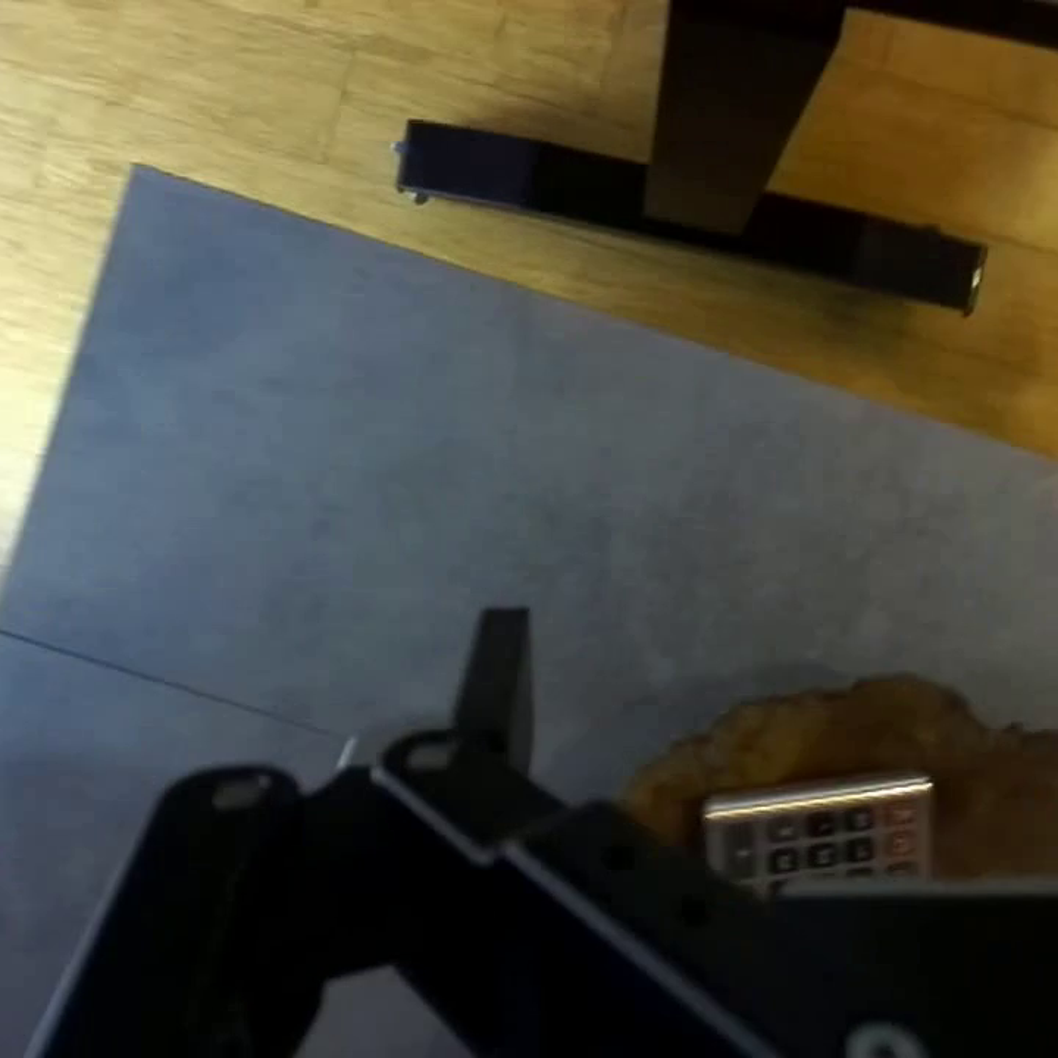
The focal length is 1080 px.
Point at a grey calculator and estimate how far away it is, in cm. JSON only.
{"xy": [842, 828], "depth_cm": 47.3}
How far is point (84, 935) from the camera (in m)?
0.505
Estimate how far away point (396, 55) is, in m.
1.204
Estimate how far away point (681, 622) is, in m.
0.504
